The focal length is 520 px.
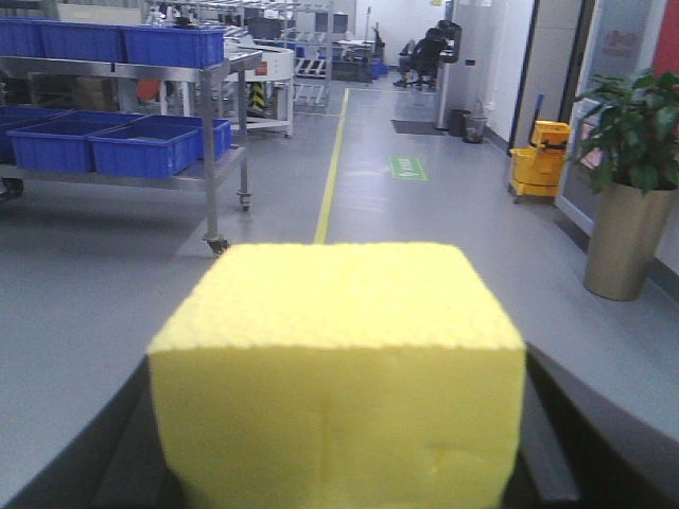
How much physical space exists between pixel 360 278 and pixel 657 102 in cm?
249.7

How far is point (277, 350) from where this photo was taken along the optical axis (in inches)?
2.91

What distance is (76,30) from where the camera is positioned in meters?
2.163

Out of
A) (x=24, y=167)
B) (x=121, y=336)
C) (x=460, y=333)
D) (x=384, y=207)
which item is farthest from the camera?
(x=384, y=207)

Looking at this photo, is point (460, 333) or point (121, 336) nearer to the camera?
point (460, 333)

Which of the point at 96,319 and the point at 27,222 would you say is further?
the point at 27,222

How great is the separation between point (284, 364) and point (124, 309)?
2095mm

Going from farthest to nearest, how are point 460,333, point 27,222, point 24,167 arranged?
point 27,222
point 24,167
point 460,333

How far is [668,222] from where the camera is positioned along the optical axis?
2.470m

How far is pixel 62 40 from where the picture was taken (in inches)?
84.72

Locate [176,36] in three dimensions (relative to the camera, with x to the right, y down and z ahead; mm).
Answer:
(-659, -818, 2150)

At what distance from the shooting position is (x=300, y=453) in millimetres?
92

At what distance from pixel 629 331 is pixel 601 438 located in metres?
2.355

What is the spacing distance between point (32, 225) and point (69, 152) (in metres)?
0.684

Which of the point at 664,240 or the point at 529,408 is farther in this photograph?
the point at 664,240

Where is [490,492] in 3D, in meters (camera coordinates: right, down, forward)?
(0.024, 0.040, 0.084)

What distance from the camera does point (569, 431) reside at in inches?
3.43

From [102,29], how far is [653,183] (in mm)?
2323

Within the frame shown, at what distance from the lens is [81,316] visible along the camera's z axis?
76.28 inches

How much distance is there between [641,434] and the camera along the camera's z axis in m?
0.078

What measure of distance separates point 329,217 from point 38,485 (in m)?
3.024

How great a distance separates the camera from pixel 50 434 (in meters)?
1.405

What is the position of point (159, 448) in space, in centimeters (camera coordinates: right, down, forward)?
(-2.8, 3.3, 8.3)
